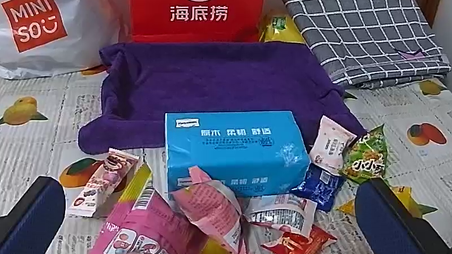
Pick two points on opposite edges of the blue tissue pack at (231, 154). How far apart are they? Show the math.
True size ≈ 15.1 cm
Opposite edges: (166, 155), (307, 153)
Size in pixels = √((307 − 166)² + (155 − 153)²) = 141 px
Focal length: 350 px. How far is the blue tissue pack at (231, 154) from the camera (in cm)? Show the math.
Distance from the camera = focal length × true size / size in pixels = 350 × 15.1 / 141 = 37.5 cm
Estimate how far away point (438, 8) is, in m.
0.732
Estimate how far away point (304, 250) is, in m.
0.295
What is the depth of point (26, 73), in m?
0.534
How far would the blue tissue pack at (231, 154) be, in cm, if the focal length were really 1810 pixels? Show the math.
Distance from the camera = focal length × true size / size in pixels = 1810 × 15.1 / 141 = 193.8 cm
